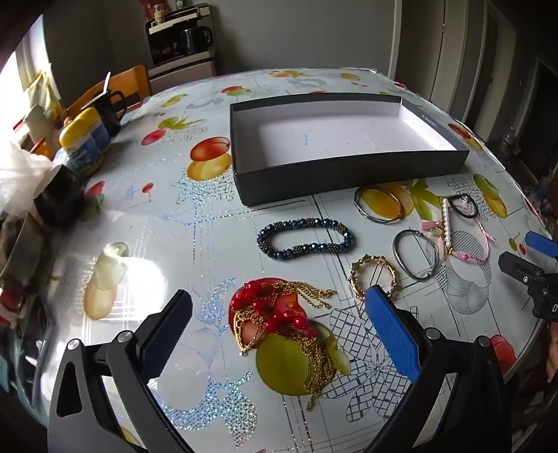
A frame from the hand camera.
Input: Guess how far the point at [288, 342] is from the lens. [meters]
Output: About 0.127 meters from the camera.
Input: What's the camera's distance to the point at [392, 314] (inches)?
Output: 3.1 inches, roughly.
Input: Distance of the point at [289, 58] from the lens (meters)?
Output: It's roughly 1.086 meters from the lens.
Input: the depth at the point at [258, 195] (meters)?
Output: It's roughly 0.188 meters from the lens.
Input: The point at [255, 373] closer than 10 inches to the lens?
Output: yes
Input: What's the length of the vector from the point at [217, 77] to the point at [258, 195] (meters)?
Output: I get 0.567 meters.
